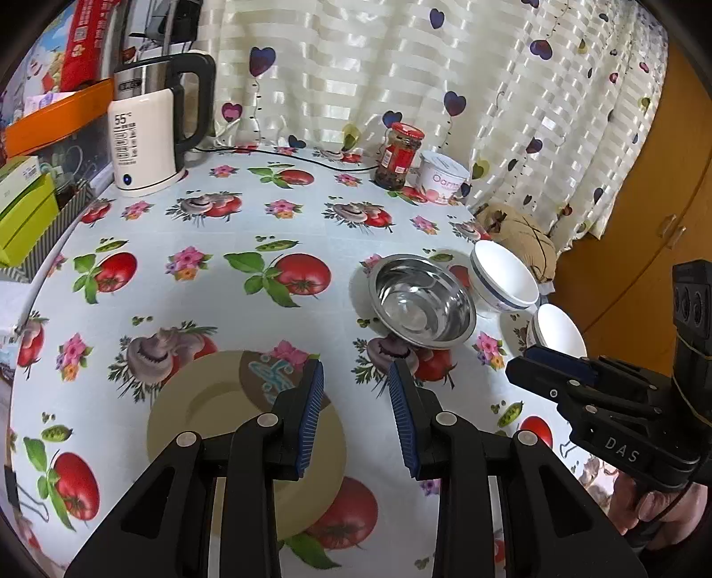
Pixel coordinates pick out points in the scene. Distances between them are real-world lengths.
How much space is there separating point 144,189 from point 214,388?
1.222ft

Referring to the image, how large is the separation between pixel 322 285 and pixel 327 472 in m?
0.200

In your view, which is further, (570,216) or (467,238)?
(570,216)

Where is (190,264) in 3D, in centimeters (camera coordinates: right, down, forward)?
(-19.0, -4.0, 27.6)

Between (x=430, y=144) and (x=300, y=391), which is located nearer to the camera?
(x=300, y=391)

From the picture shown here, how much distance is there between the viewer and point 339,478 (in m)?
0.161

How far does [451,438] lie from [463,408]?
21.8 cm

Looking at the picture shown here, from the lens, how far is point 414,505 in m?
0.180

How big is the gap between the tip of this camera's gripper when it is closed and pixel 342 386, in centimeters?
11.7

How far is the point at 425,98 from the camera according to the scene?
1.585 feet

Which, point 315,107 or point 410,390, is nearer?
point 410,390

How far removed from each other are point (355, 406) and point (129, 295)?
268mm

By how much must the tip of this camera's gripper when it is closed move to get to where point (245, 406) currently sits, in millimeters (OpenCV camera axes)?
(-82, 47, 55)

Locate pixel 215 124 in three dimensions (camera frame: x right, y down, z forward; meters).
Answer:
(-0.297, -0.372, 0.443)

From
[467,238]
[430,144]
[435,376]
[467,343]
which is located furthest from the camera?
[430,144]

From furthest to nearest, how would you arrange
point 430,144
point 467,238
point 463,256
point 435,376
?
point 430,144
point 467,238
point 463,256
point 435,376

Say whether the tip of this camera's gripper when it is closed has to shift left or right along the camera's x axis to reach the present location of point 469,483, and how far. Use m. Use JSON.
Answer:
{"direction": "right", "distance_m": 0.027}

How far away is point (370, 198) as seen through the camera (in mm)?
475

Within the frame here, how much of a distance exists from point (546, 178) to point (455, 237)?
2.026 ft

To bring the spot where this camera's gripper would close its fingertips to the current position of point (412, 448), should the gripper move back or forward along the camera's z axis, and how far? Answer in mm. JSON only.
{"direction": "back", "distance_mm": 61}

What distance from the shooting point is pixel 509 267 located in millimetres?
348

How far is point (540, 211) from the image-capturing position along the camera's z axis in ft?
2.612

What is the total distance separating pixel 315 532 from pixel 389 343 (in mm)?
199

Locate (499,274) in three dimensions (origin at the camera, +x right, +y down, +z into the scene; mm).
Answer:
(207, -34, 351)

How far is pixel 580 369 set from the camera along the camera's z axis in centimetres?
13.1

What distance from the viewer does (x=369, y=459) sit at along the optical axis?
20.1 cm

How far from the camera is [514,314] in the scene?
37.1cm
